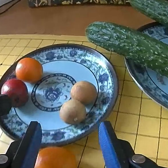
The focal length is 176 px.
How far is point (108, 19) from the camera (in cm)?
31.2
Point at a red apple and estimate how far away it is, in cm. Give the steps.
Pixel: (15, 91)
Opposite edges: (6, 81), (26, 102)
Size in pixels = sqrt((26 - 6)^2 + (102 - 81)^2) = 29 px
True size ≈ 3.3 cm
Depth = focal length * true size / size in pixels = 176 * 3.3 / 29 = 20.0 cm
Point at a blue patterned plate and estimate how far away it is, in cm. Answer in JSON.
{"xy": [99, 62], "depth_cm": 21.8}
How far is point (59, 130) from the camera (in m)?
0.172
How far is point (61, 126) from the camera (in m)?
0.177
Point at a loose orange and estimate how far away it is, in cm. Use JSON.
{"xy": [56, 164], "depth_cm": 12.7}
